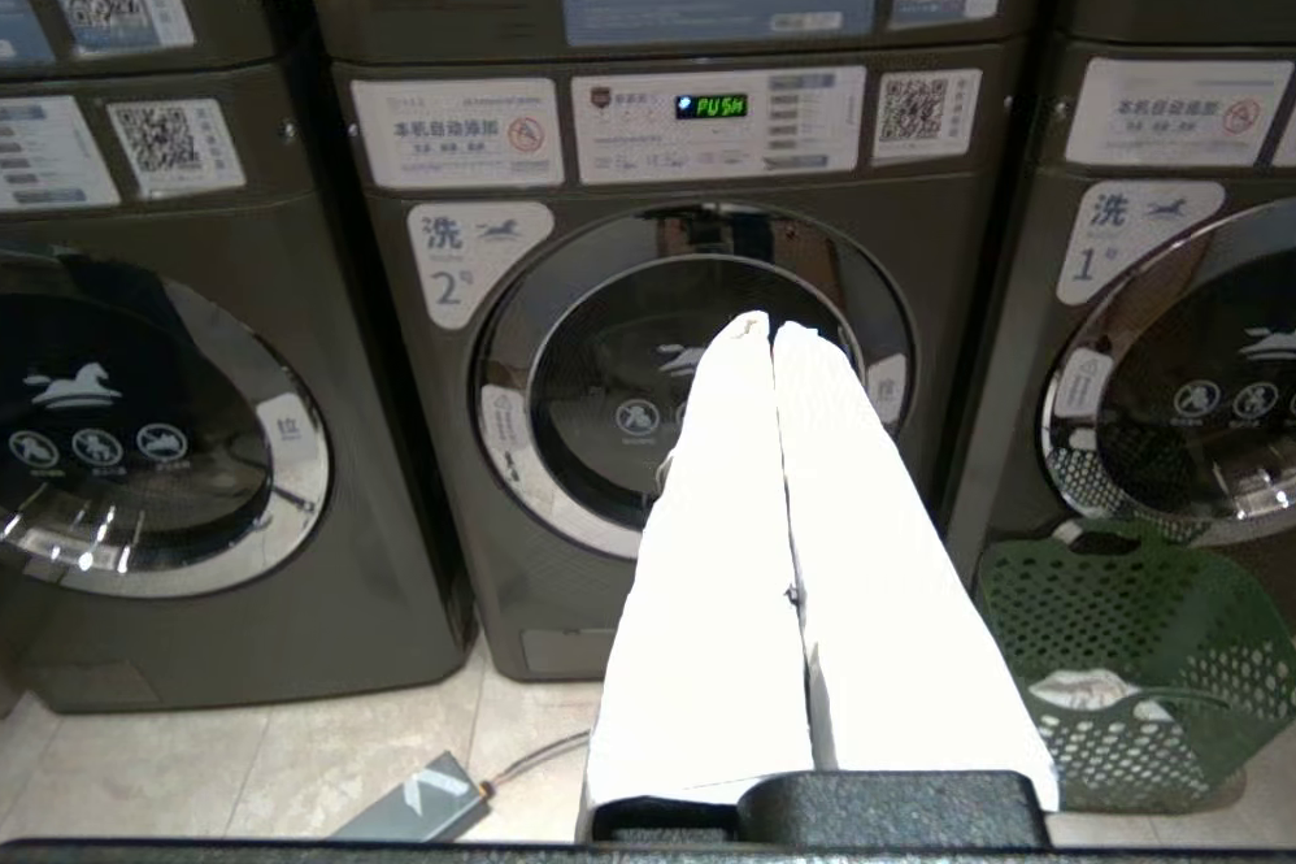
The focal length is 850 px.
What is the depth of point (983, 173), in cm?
90.1
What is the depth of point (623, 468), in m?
1.112
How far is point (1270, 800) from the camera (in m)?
1.221
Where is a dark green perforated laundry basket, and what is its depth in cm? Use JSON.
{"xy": [1104, 599], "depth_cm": 125.9}
